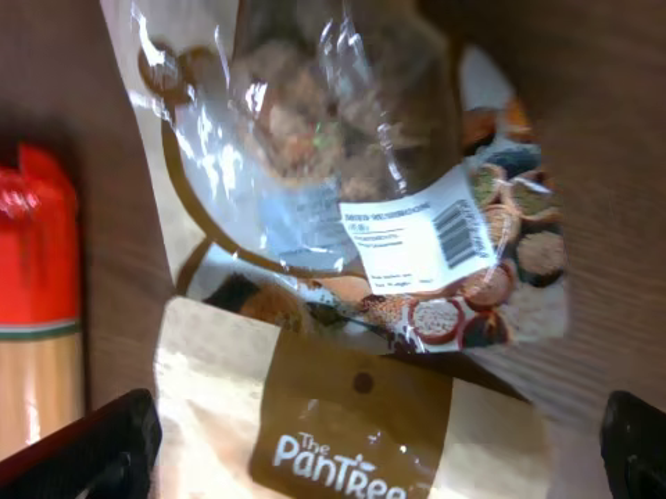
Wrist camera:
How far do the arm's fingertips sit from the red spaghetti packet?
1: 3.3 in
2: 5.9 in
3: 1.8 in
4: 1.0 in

2

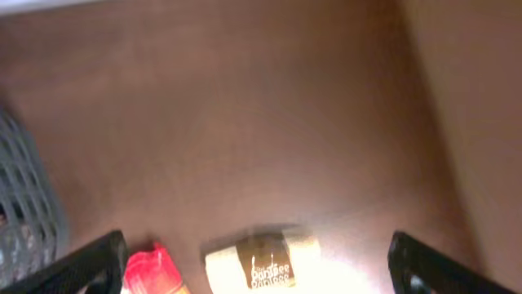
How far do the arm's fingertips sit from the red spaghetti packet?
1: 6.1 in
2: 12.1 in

2

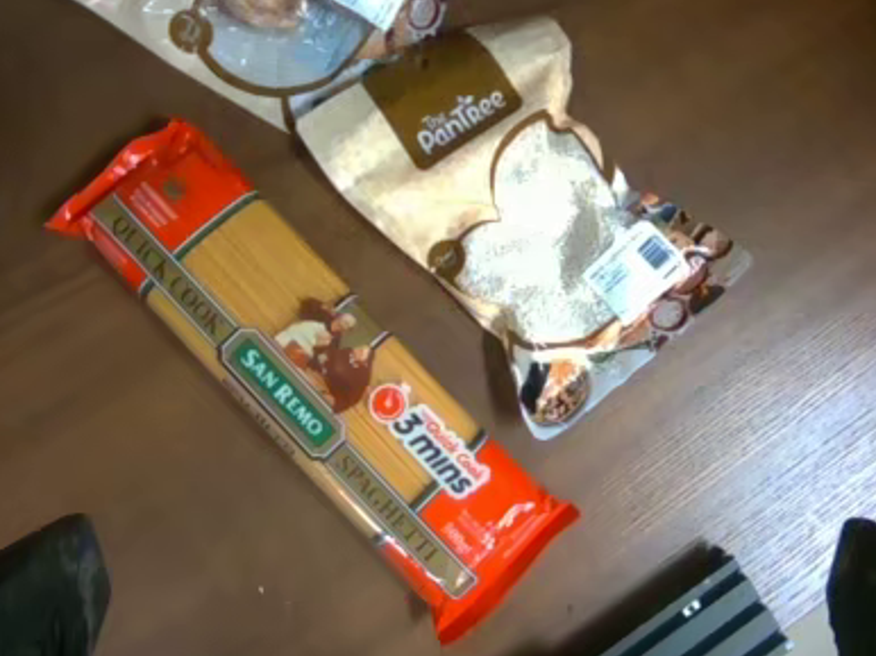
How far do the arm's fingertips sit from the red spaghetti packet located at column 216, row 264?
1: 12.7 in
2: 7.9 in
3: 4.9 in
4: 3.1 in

1

